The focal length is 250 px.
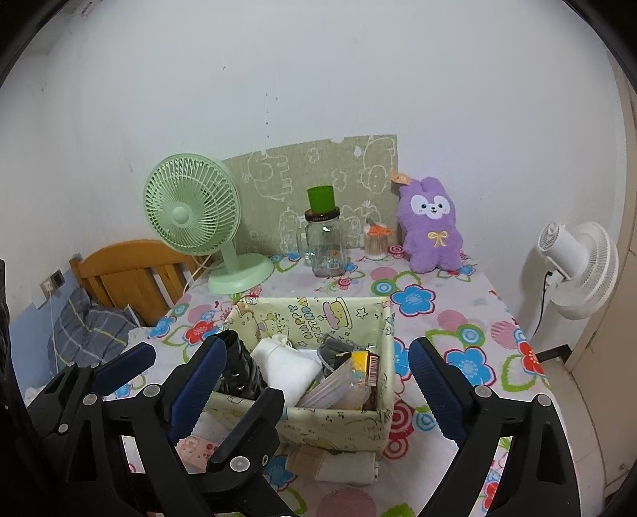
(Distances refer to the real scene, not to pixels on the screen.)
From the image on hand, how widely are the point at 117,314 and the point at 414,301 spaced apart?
3.550 feet

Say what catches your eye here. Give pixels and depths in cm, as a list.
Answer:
- fabric basket (339, 424): 16.5 cm

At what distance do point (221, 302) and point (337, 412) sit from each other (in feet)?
1.330

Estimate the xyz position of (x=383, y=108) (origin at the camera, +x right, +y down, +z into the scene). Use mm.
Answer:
(153, -376, 456)

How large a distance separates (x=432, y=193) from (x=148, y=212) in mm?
614

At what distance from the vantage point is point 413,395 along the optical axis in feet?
0.840

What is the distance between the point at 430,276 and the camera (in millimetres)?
467

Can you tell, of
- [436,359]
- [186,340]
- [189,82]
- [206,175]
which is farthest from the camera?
[189,82]

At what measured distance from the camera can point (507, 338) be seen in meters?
0.287

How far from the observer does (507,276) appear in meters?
0.616

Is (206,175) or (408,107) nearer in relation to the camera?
(206,175)

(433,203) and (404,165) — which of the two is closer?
(433,203)

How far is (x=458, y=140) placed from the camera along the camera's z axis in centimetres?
46.0

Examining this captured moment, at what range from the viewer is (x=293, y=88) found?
453 millimetres

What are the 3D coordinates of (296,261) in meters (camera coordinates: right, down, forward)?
(-0.051, -0.027, 0.620)

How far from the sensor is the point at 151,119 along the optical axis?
496 mm

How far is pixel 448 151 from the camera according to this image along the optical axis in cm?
48.1

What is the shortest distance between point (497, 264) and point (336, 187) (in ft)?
1.763
